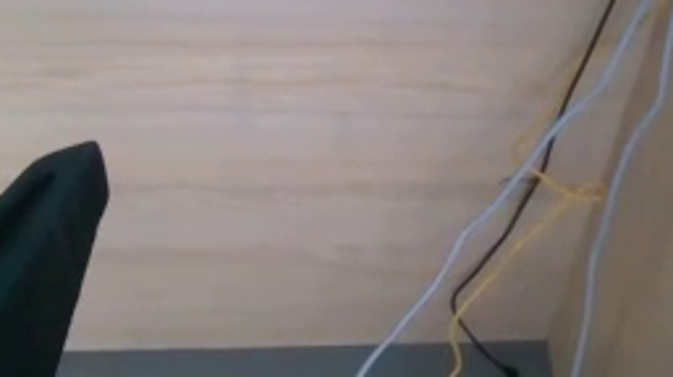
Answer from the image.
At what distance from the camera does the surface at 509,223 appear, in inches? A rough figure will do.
39 inches
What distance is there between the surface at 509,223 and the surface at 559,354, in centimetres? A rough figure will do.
22 centimetres
